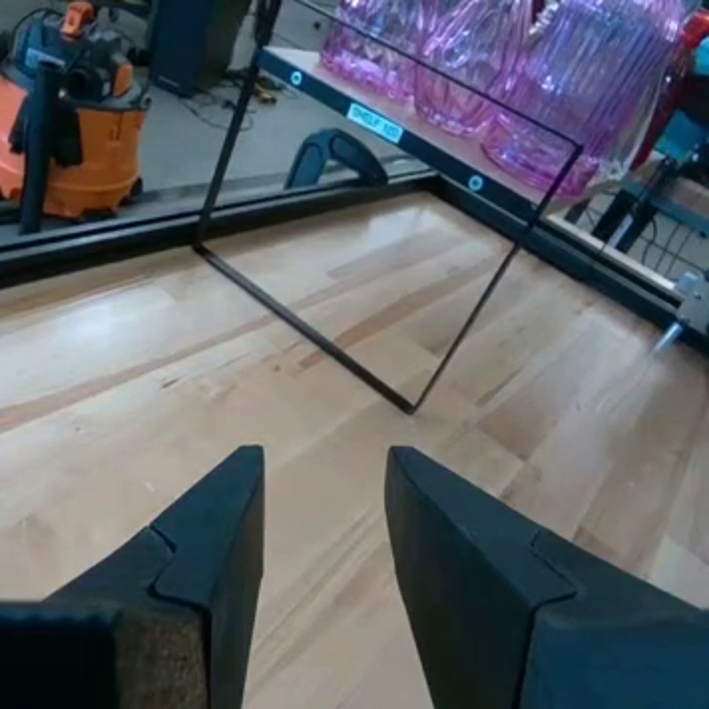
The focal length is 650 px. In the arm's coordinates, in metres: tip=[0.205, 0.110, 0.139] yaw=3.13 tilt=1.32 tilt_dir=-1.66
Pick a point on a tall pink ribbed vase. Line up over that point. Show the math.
Tall pink ribbed vase: at (582, 80)
Spot straight below the gripper: below the image
Gap right in the image ≈ 0.135 m
Gap up in the image ≈ 0.275 m
Image right, in the arm's axes = (cos(yaw), sin(yaw)) = (cos(3.13), sin(3.13)) = (-1.000, 0.012)
Image up, in the arm's axes = (-sin(yaw), cos(yaw)) = (-0.012, -1.000)
Move = gap right × image right + gap up × image up = 0.135 × (-1.000, 0.012) + 0.275 × (-0.012, -1.000) = (-0.138, -0.273) m
Goal = tip + move = (0.205, 0.110) + (-0.138, -0.273) = (0.067, -0.163) m
Distance to move = √((-0.138)² + (-0.273)²) = 0.306 m
Lined up to begin with (within 0.02 m)? 0.306 ≥ 0.02, so no
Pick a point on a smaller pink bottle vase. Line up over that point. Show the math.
Smaller pink bottle vase: at (490, 36)
Spot straight below the gripper: below the image
Gap right in the image ≈ 0.093 m
Gap up in the image ≈ 0.313 m
Image right, in the arm's axes = (cos(yaw), sin(yaw)) = (cos(3.13), sin(3.13)) = (-1.000, 0.012)
Image up, in the arm's axes = (-sin(yaw), cos(yaw)) = (-0.012, -1.000)
Move = gap right × image right + gap up × image up = 0.093 × (-1.000, 0.012) + 0.313 × (-0.012, -1.000) = (-0.097, -0.312) m
Goal = tip + move = (0.205, 0.110) + (-0.097, -0.312) = (0.108, -0.202) m
Distance to move = √((-0.097)² + (-0.312)²) = 0.327 m
Lined up to begin with (within 0.02 m)? 0.327 ≥ 0.02, so no
